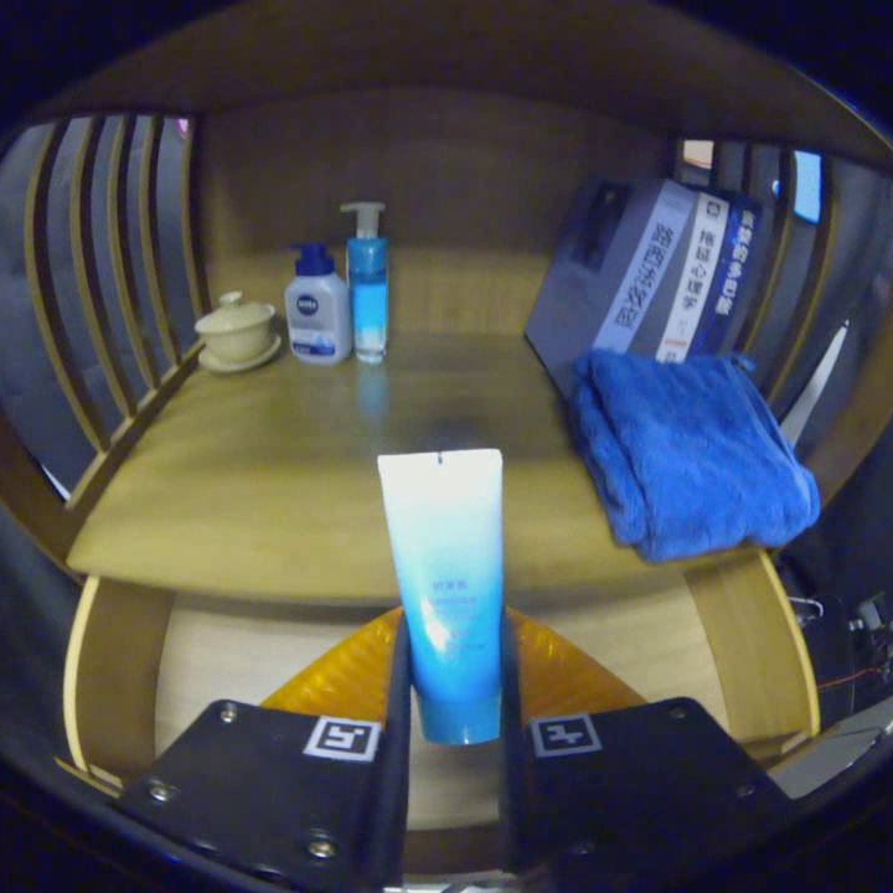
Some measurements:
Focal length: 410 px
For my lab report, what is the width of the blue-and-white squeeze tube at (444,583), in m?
0.030 metres
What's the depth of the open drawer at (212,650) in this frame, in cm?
25.5 centimetres
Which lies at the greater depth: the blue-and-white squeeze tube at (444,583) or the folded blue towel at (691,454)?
The folded blue towel
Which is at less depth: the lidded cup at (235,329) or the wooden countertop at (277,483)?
The wooden countertop
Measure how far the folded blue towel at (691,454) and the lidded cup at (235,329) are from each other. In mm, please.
387 millimetres
